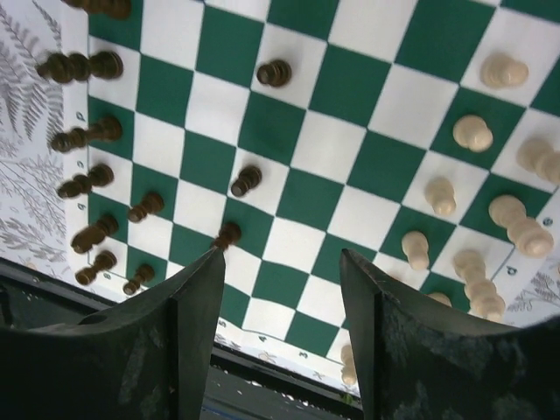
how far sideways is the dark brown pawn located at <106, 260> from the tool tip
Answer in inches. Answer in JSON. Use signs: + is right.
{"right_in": -5.8}

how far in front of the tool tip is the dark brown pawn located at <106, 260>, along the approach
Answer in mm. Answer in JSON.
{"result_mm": 73}

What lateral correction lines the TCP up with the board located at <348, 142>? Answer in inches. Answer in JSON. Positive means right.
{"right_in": 1.6}

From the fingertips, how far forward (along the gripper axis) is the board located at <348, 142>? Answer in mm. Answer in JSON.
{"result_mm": 84}

